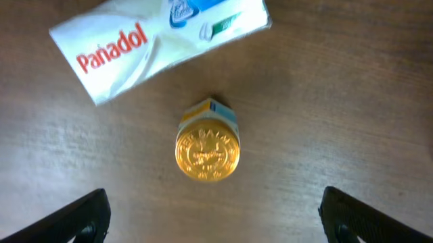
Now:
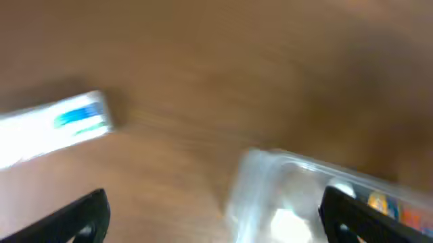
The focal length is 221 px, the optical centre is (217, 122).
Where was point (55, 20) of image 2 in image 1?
out of view
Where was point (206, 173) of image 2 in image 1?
[416, 91]
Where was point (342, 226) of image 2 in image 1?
on the gripper
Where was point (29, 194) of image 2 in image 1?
[150, 139]
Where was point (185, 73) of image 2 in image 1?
out of view
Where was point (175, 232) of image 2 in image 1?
[351, 182]
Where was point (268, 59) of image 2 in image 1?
out of view
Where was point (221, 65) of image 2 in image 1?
out of view
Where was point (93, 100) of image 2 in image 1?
out of view
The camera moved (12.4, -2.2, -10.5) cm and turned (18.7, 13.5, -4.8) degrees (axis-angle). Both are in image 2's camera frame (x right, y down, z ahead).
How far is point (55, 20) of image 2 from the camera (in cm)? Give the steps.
In image 1: out of view, so can't triangulate
Depth ≈ 25.5 cm
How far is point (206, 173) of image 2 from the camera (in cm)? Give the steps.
In image 1: (416, 91)
Lens distortion: small
Without the rotation = (416, 91) rotated by (-18.7, -13.5, 4.8) degrees = (338, 176)
Parallax in x = 338 − 206 = 132 px
Pixels from centre = 338 − 217 = 121 px
Depth = (focal length × move right − pixels from centre × move ahead) / parallax = (221 × 12.4 − 121 × (-10.5)) / 132 = (2740.4 − (-1270.5)) / 132 = 4010.9 / 132 = 30.4 cm
